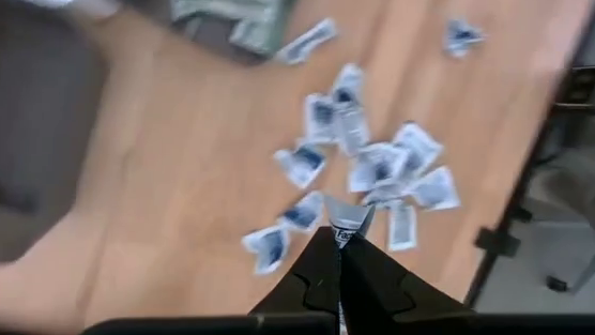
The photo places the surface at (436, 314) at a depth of 0.055 m.
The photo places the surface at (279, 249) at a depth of 0.367 m.
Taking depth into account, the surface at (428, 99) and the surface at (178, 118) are 0.258 m apart.
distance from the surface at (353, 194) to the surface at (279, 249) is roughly 0.099 m
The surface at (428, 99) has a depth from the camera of 0.371 m.
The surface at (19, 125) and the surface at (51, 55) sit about 0.070 m from each other.
